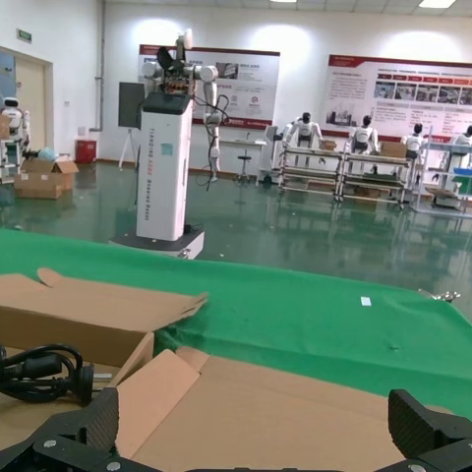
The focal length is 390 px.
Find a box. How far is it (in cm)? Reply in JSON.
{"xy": [41, 179], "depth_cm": 482.2}
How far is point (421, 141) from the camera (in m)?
5.695
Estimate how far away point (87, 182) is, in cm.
586.2
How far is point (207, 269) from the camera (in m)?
0.788
